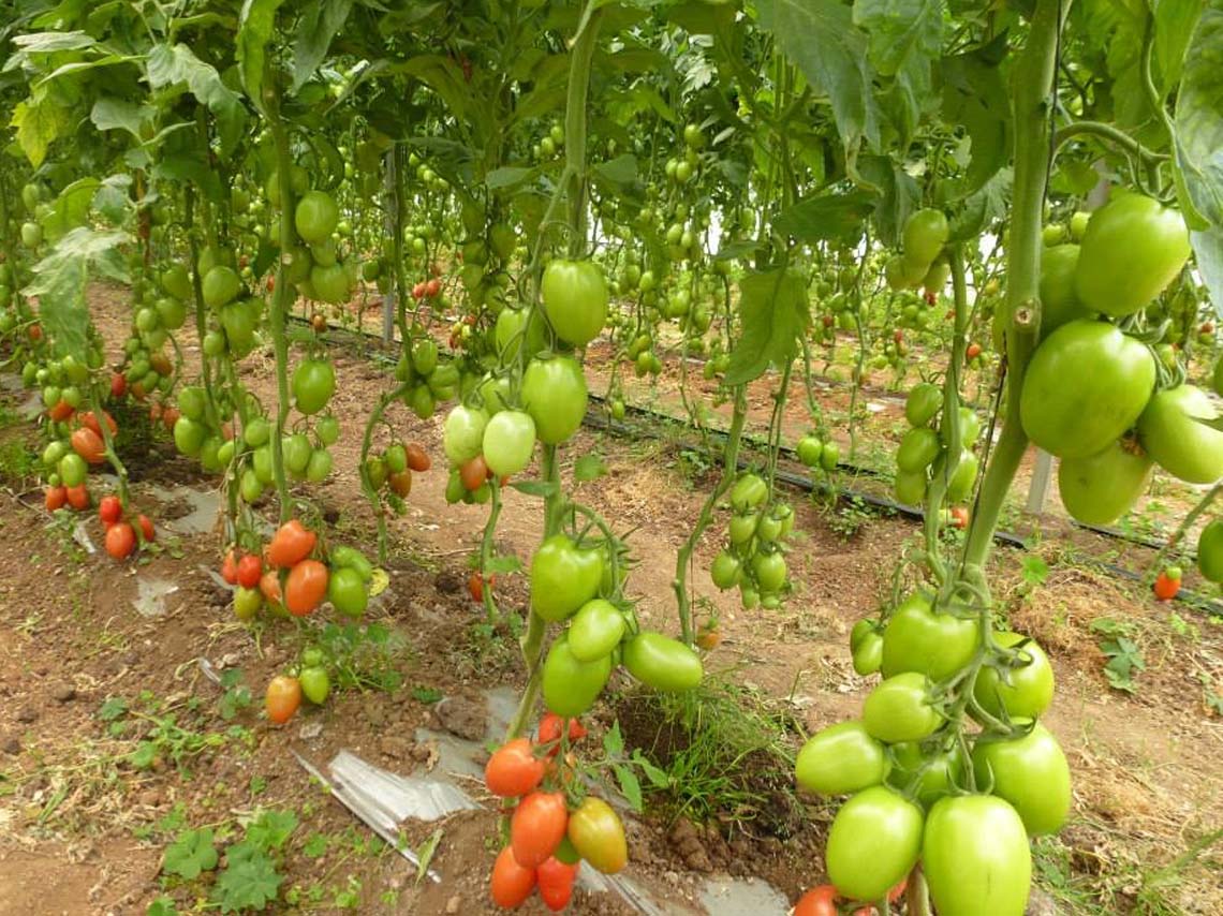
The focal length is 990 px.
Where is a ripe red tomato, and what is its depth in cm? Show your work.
Location: (538, 827)
Opposite edges: (522, 866), (551, 793)
Apparent size = sqrt((551 - 522)^2 + (866 - 793)^2) = 79 px
True size ≈ 6.4 cm
Depth = focal length * true size / apparent size = 990 * 6.4 / 79 = 80.2 cm
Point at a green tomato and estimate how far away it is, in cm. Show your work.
Location: (1085, 388)
Opposite edges: (1036, 443), (1130, 338)
Apparent size = sqrt((1130 - 1036)^2 + (443 - 338)^2) = 141 px
True size ≈ 7.0 cm
Depth = focal length * true size / apparent size = 990 * 7.0 / 141 = 49.1 cm
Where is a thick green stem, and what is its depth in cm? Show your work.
Location: (279, 291)
Opposite edges: (271, 71), (282, 522)
Apparent size = sqrt((282 - 271)^2 + (522 - 71)^2) = 451 px
True size ≈ 47.7 cm
Depth = focal length * true size / apparent size = 990 * 47.7 / 451 = 104.7 cm
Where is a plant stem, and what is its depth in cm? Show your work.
Location: (708, 513)
Opposite edges: (683, 639), (745, 388)
Apparent size = sqrt((745 - 683)^2 + (639 - 388)^2) = 259 px
True size ≈ 30.1 cm
Depth = focal length * true size / apparent size = 990 * 30.1 / 259 = 115.1 cm
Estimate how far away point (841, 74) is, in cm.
61.2
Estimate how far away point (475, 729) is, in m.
1.26
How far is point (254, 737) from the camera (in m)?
1.26
